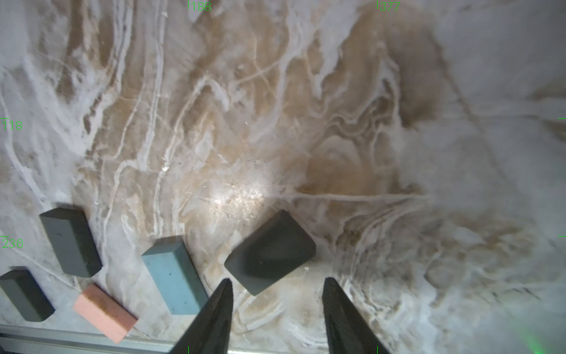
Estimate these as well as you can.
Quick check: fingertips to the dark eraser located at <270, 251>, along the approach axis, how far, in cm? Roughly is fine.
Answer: 1
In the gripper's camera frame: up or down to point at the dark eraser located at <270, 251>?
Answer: up
